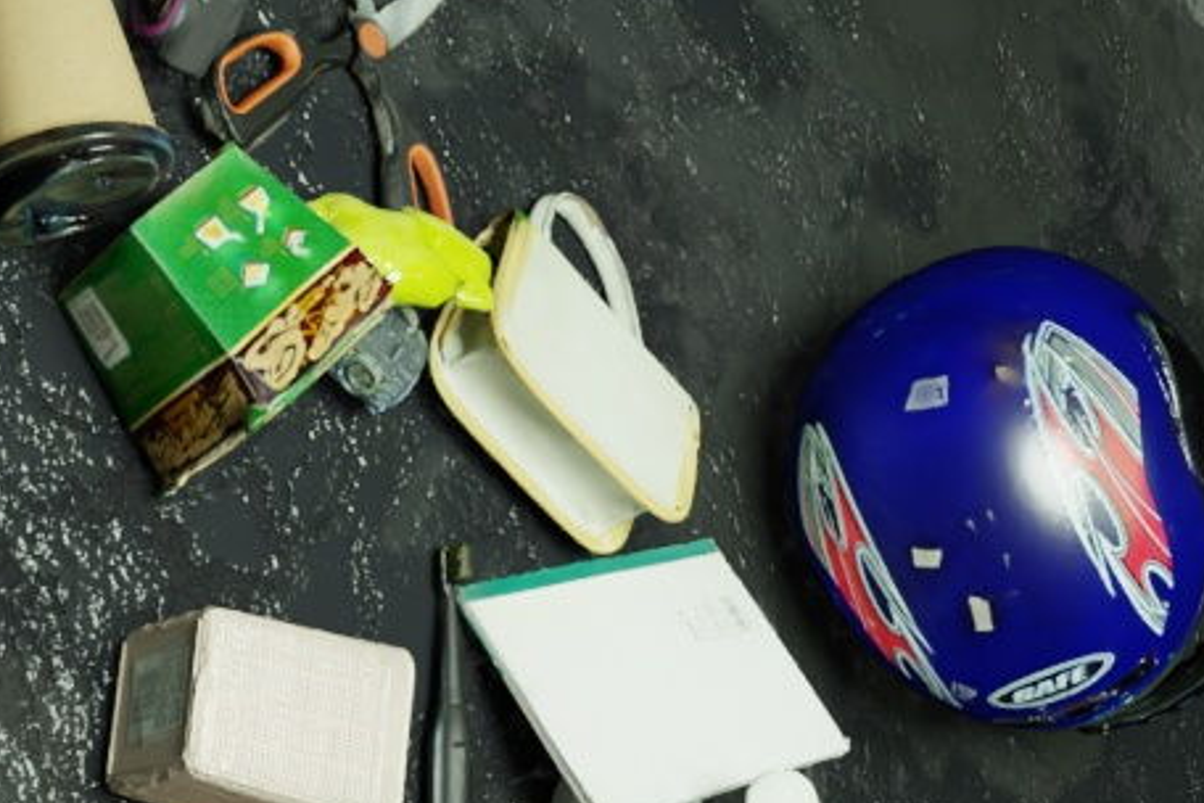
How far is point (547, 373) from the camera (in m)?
1.274
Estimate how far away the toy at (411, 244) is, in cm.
119.1
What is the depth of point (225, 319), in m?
1.056
